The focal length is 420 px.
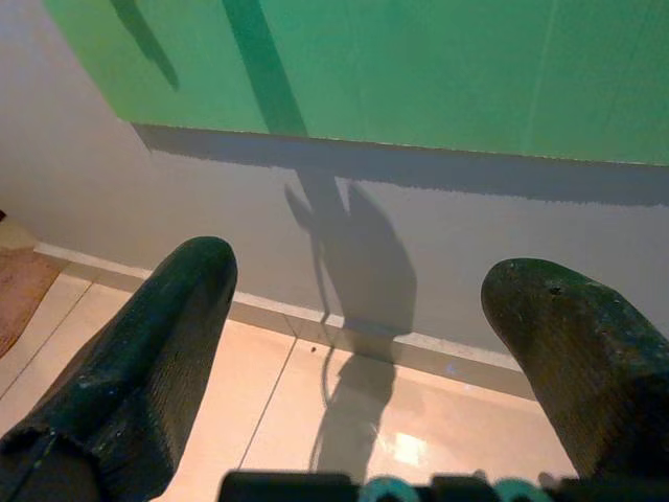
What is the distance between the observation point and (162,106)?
1.363 ft

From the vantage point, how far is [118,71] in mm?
400

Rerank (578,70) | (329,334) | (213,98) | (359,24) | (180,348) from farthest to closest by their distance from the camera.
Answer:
(329,334) → (213,98) → (359,24) → (578,70) → (180,348)

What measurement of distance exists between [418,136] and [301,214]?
0.201 m

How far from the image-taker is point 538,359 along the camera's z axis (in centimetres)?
8.2

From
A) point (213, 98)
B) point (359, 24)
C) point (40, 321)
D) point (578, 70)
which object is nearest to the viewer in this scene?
point (578, 70)

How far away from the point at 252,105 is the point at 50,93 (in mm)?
276

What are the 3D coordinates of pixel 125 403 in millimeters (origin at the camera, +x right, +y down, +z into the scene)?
(-28, 21, 57)

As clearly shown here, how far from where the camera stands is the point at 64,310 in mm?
951

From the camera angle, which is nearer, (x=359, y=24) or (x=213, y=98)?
(x=359, y=24)

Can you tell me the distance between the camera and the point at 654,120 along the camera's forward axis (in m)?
0.256

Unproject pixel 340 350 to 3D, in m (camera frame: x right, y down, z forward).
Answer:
(0.018, 0.189, 0.760)

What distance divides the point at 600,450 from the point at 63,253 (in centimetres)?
107.4

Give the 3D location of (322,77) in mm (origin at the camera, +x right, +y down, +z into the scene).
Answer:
(-6, -130, 323)

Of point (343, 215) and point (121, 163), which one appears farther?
point (121, 163)

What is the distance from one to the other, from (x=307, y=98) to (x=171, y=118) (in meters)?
0.165

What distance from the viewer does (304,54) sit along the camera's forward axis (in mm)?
313

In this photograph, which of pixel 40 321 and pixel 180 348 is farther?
pixel 40 321

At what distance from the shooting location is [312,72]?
32.2 cm

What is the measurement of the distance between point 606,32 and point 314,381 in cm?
64.8

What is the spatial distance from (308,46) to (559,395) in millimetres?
294

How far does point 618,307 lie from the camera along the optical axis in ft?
0.226

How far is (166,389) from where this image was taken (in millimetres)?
66
